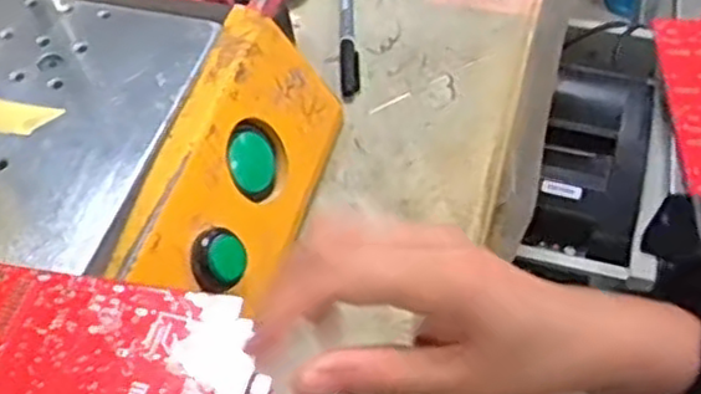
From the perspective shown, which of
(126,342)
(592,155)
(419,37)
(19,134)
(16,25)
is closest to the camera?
(126,342)

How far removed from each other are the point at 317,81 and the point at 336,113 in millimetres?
29

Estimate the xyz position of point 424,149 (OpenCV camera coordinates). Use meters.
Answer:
(0.048, -0.031, 0.527)

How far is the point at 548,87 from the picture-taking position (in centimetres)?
56.5

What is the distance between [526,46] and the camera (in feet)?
1.847

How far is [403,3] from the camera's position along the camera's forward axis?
1.991 feet

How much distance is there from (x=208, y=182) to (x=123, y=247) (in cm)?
6.0

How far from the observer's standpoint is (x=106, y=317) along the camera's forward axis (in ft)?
1.188

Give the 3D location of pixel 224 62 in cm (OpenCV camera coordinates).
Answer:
(-7.1, -7.6, 46.6)

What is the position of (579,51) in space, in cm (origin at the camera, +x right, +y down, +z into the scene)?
(22.7, -14.4, 80.6)

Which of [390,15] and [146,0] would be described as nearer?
[146,0]

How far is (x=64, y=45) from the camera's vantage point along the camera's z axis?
1.576 feet

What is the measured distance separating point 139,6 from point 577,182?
36.8cm

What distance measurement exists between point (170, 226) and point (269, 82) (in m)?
0.115

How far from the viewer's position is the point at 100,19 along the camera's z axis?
1.620 ft

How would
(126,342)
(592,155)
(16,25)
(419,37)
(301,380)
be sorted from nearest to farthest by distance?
(301,380), (126,342), (16,25), (419,37), (592,155)

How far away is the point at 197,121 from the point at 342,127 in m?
0.124

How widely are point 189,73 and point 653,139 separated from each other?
1.337 ft

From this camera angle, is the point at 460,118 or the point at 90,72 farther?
the point at 460,118

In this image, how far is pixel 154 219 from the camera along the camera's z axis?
0.408 meters

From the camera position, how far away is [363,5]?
0.608 metres

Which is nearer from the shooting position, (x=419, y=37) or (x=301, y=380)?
(x=301, y=380)

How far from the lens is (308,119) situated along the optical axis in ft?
1.661
